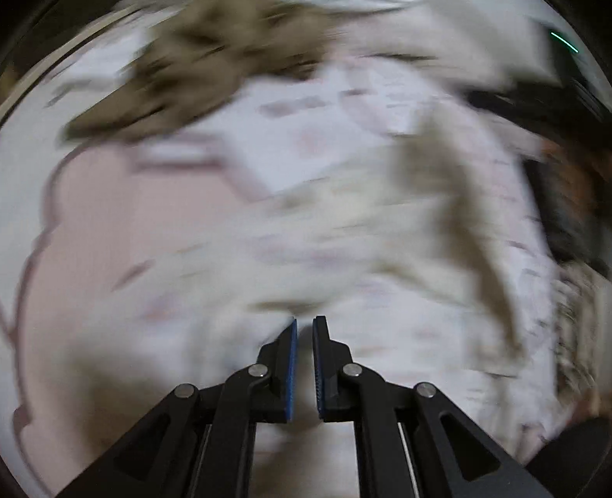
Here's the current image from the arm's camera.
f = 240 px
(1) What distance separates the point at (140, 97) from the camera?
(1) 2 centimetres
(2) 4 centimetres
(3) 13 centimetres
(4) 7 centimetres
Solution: 3
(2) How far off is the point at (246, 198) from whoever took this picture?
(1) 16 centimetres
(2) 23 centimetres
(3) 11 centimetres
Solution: 1
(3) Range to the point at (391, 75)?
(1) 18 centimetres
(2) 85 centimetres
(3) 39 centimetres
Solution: 3
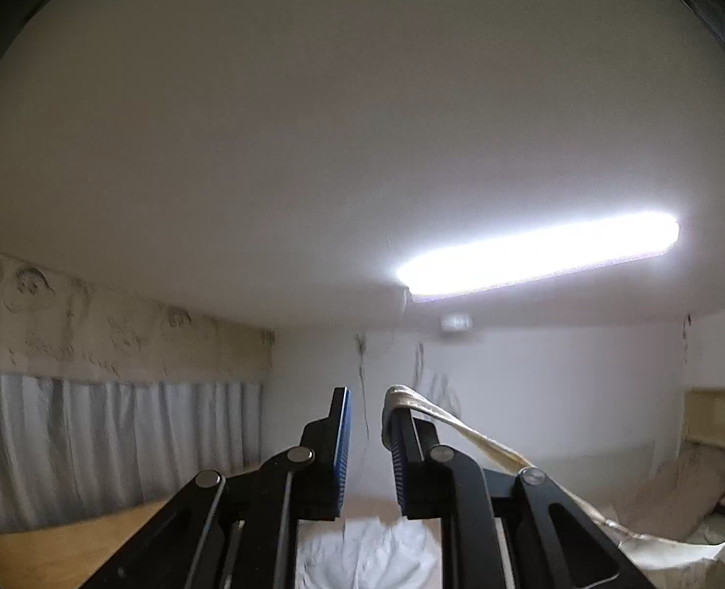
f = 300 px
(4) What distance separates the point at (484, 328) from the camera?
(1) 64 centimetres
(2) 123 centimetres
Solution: 2
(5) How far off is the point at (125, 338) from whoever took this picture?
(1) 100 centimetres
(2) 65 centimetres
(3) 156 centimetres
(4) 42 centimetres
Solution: 2
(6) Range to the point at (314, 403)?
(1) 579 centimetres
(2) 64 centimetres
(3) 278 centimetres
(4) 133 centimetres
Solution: 4
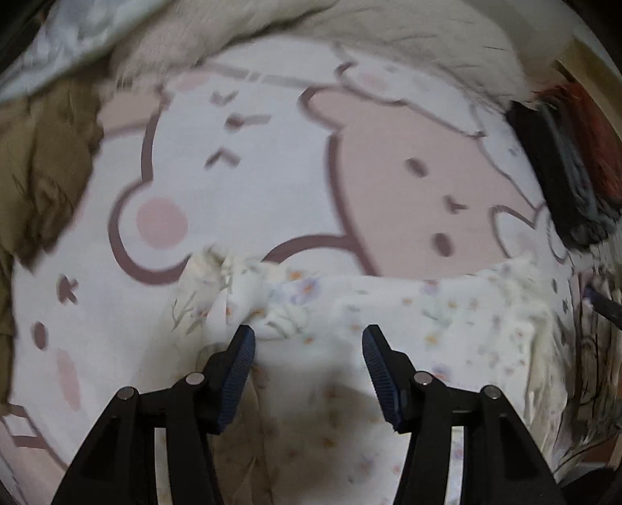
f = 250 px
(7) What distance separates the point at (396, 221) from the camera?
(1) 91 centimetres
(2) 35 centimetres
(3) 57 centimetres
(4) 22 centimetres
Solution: 4
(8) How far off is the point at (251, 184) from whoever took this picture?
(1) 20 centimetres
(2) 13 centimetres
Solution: 1
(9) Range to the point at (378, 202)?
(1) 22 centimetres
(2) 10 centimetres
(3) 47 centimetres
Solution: 1
